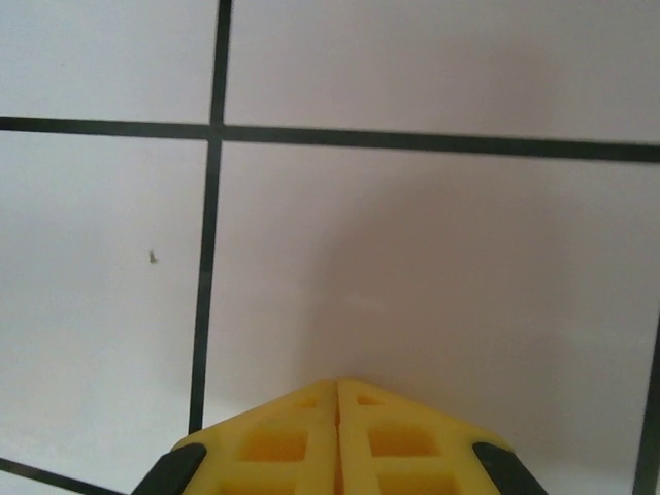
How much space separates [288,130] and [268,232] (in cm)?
2.4

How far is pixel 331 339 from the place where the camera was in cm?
9.4

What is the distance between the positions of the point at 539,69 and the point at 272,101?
5.7 centimetres

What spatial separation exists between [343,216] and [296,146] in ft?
0.06

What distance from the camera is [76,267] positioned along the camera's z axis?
0.11 m

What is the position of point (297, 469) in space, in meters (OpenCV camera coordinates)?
(-0.005, 0.031, 0.057)

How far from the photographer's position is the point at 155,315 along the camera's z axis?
0.343 ft

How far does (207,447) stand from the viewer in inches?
2.48

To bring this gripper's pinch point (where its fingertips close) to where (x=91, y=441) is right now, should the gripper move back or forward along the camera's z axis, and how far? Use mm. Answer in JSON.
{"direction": "forward", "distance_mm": 19}

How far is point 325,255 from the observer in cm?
9.3

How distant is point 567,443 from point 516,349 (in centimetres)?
2.2

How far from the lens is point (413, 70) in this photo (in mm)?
86

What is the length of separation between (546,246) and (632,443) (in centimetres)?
4.2

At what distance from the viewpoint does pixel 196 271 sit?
0.10 meters

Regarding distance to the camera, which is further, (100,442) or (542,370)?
(100,442)

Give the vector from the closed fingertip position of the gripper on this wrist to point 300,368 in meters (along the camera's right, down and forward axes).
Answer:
(-0.009, -0.007, 0.003)

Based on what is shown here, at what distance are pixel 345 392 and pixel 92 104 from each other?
0.10 meters

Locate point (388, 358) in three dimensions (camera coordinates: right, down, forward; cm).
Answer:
(1.3, 2.4, 9.1)

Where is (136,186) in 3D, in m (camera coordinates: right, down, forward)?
(-0.049, -0.017, 0.104)

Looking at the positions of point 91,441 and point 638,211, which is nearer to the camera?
point 638,211

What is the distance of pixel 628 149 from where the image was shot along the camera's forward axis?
0.08 metres

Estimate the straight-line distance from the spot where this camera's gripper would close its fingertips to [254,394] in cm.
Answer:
2.1

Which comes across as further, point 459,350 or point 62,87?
point 62,87

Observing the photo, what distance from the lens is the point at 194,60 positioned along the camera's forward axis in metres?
0.10

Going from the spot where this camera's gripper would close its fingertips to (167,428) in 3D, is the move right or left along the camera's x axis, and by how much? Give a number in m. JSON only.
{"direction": "left", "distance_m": 0.044}
